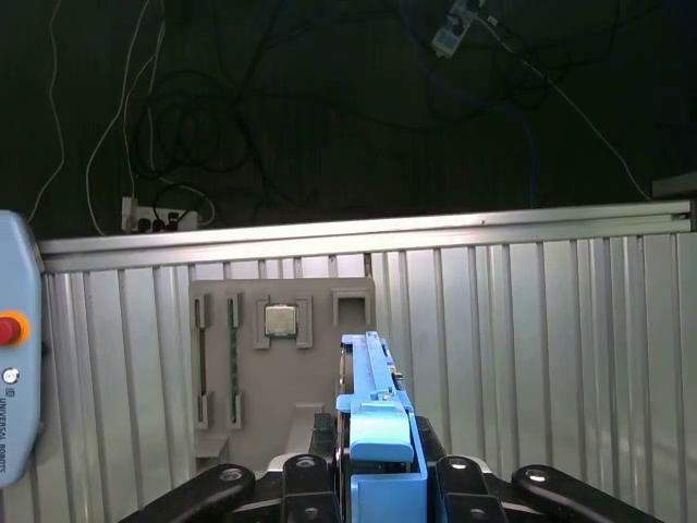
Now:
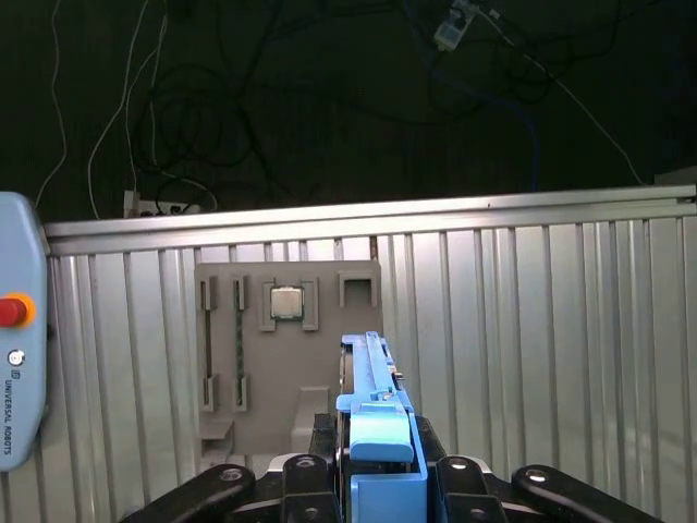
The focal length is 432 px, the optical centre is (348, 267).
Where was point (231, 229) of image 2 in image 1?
[225, 246]
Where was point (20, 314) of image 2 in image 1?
[14, 332]
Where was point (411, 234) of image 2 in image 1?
[405, 251]
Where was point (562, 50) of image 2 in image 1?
[560, 56]
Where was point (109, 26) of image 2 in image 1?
[107, 32]
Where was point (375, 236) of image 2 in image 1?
[369, 254]
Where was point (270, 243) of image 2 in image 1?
[264, 260]
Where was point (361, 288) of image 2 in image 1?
[354, 305]
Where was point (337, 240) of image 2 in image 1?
[331, 257]
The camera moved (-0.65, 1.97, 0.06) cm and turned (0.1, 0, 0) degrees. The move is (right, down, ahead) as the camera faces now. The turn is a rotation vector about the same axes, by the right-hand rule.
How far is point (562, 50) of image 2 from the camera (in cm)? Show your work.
In image 1: (560, 56)
Lens distortion: small
Without the rotation = (560, 56) rotated by (-0.1, 0, 0) degrees = (560, 57)
Shift in y = 57 - 50 = 7 px, too small to triangulate
Depth by eye ≈ 131.3 cm
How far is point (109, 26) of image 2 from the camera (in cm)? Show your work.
In image 1: (107, 32)
Lens distortion: small
Without the rotation = (107, 32) rotated by (-0.1, 0, 0) degrees = (107, 33)
Shift in y = 33 - 26 = 7 px, too small to triangulate
Depth by eye ≈ 129.8 cm
